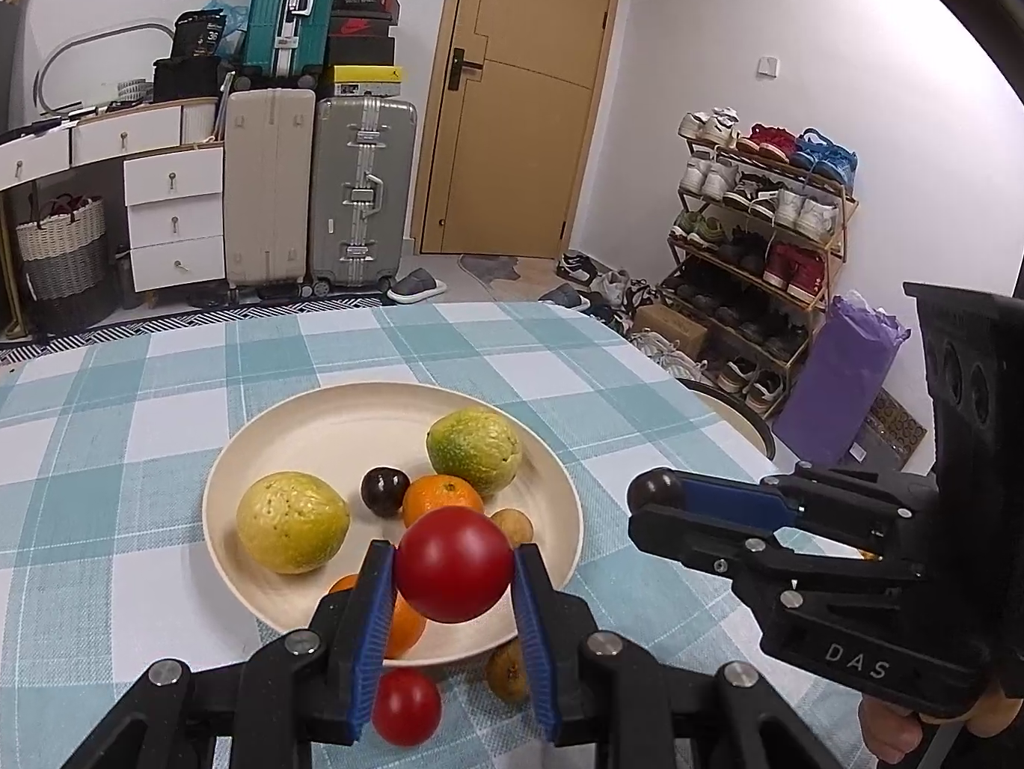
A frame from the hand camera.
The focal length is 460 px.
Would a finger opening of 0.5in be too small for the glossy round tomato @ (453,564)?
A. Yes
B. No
A. Yes
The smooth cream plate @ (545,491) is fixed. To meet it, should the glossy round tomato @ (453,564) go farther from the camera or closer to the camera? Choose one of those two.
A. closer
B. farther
B. farther
